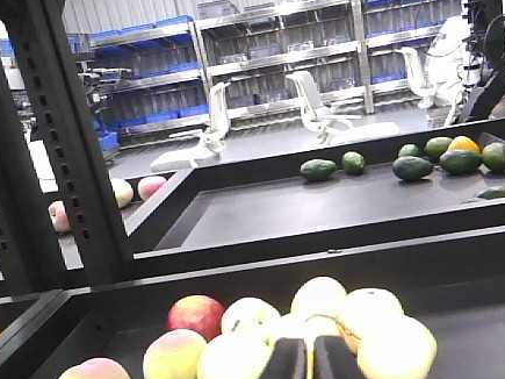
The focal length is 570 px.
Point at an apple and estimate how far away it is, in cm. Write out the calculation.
Position in the image: (143, 186)
Opposite edges: (138, 195), (159, 175)
Span in pixels = sqrt((159 - 138)**2 + (195 - 175)**2) = 29 px
Real span ~ 8.2 cm
Distance = focal length * real span / span in pixels = 570 * 8.2 / 29 = 161.2 cm
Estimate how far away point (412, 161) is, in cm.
136.8
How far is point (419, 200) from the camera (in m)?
1.224
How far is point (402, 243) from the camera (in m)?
0.823
